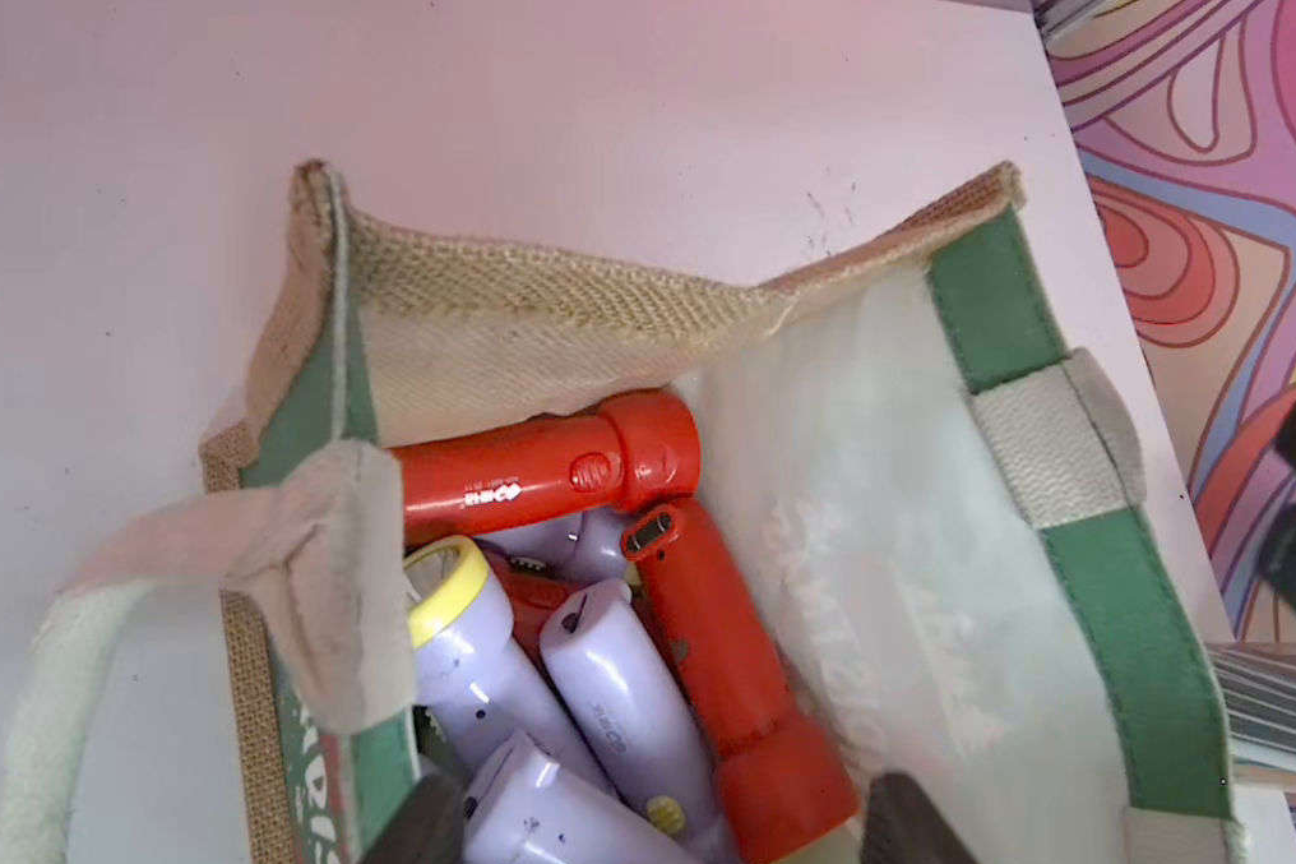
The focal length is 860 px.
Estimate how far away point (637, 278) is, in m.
0.21
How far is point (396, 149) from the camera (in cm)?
40.6
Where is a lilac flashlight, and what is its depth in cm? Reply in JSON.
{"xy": [601, 657], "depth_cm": 30.0}
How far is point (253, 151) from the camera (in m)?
0.37
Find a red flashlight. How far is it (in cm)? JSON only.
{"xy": [788, 795], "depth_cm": 29.8}
